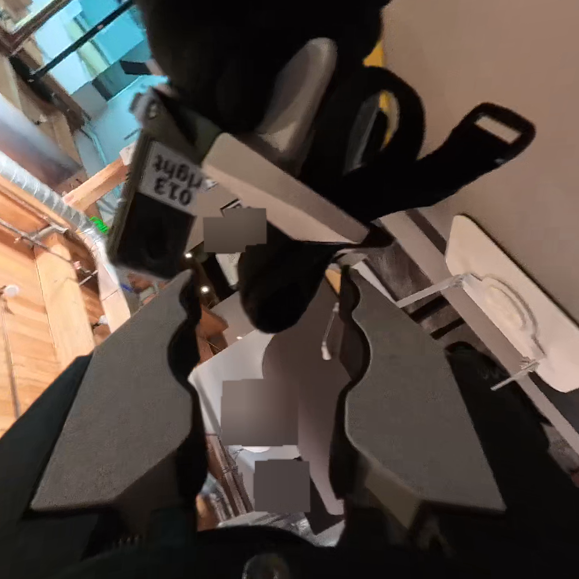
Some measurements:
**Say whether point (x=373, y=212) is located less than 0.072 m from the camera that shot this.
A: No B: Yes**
A

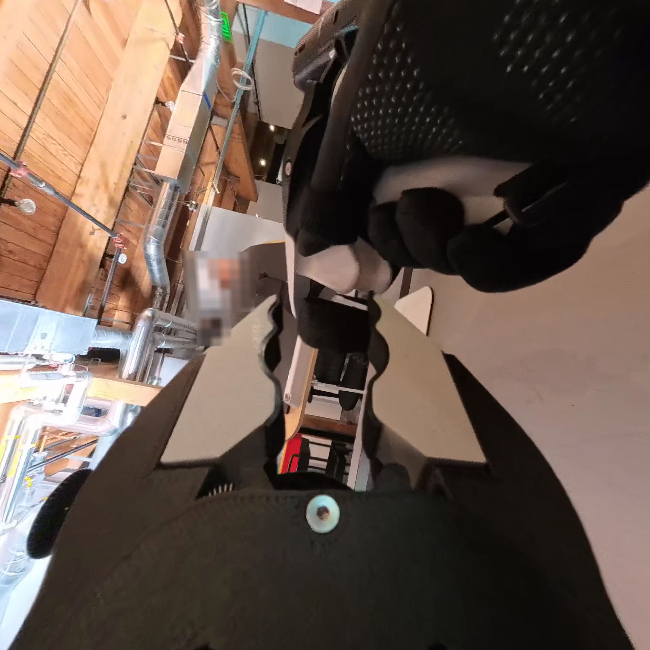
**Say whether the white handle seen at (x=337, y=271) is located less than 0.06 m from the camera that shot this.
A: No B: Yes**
A

